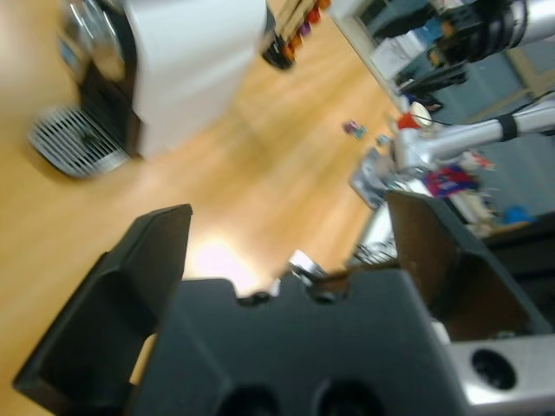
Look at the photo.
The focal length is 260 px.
### Compute the depth of the drip tray near (74, 143) in camera coordinates.
1: 0.030m 2: 0.067m 3: 0.147m 4: 0.322m
4

### What's the distance from my viewpoint to the surface at (192, 175)?
1: 0.426m 2: 0.275m
1

### Please report the distance between the lens and the surface at (535, 22).
1: 0.155m 2: 0.317m 3: 0.076m 4: 0.649m
2

### What's the z-distance of the surface at (232, 100) from the camera?
1: 0.530m 2: 0.319m
1

### camera to the surface at (212, 43) distance pls
1: 0.479m 2: 0.288m 3: 0.173m 4: 0.104m
2

